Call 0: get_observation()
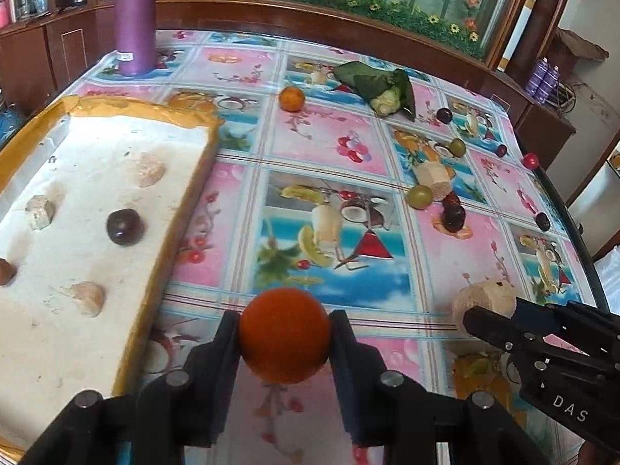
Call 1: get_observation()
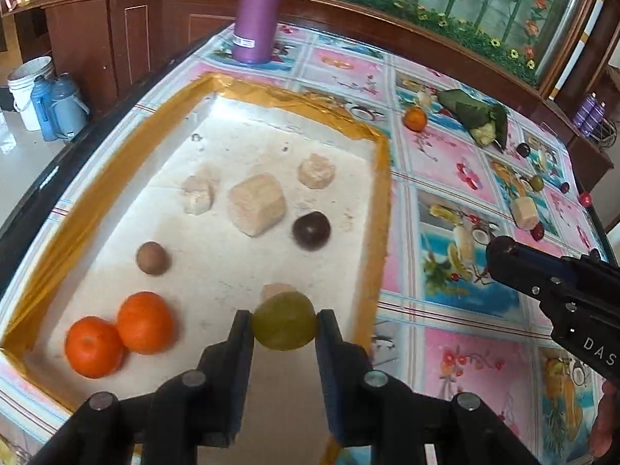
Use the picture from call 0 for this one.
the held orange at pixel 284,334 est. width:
3 cm
